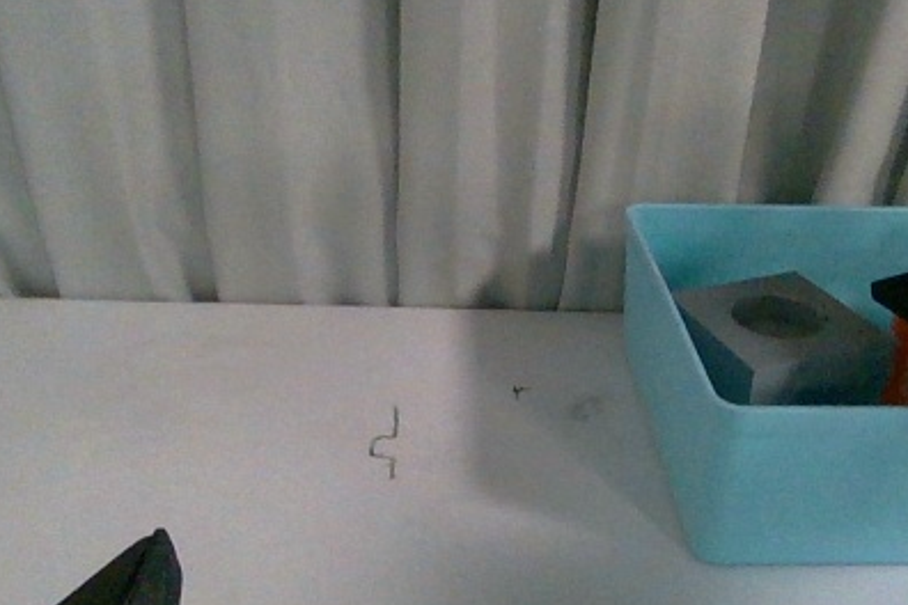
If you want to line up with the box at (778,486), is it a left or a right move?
right

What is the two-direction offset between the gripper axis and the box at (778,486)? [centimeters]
right 14.7cm; down 20.1cm

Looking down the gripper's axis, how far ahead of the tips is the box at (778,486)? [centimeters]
26.5cm

